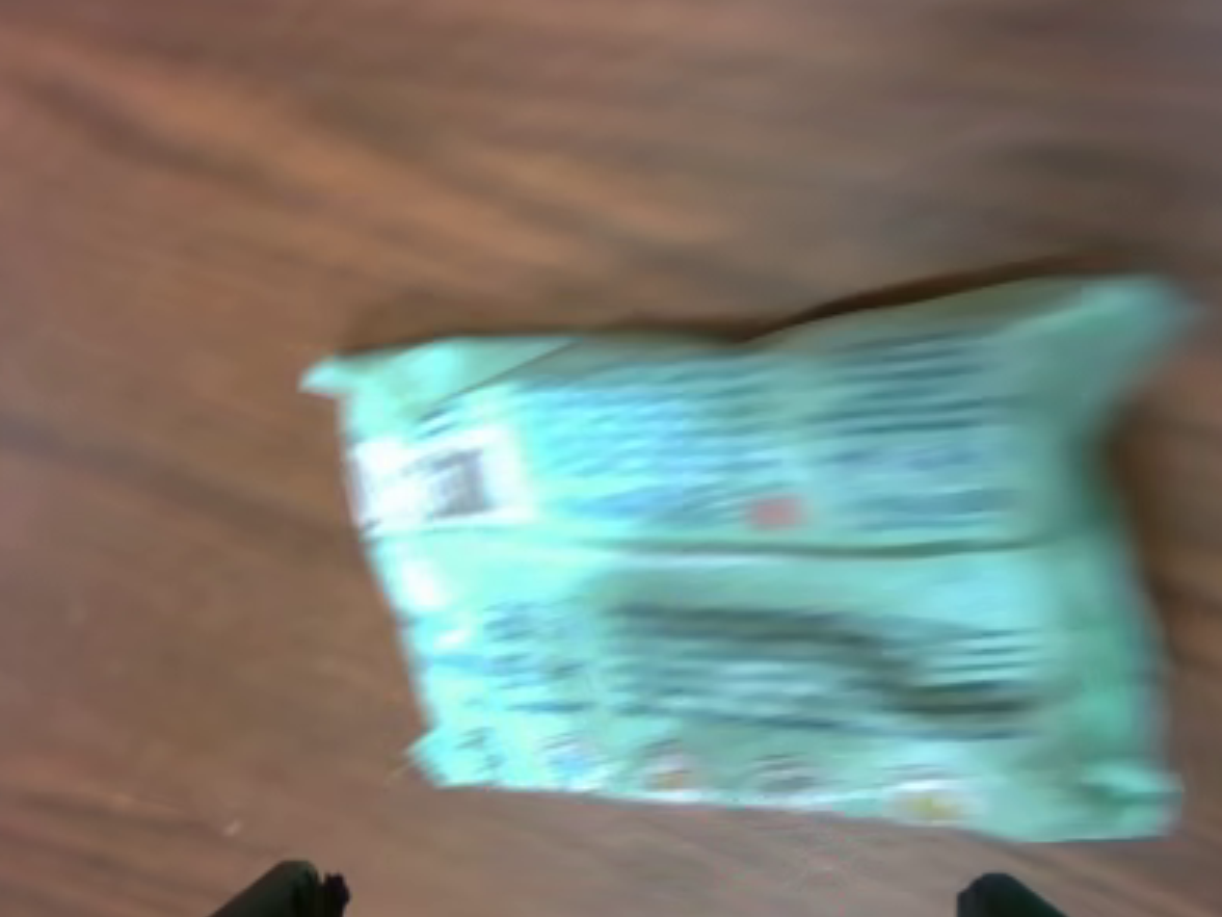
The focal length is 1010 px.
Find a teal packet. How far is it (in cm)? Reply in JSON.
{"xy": [755, 559], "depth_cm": 15.2}
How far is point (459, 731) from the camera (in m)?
0.186
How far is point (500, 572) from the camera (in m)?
0.167
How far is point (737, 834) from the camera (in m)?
0.188
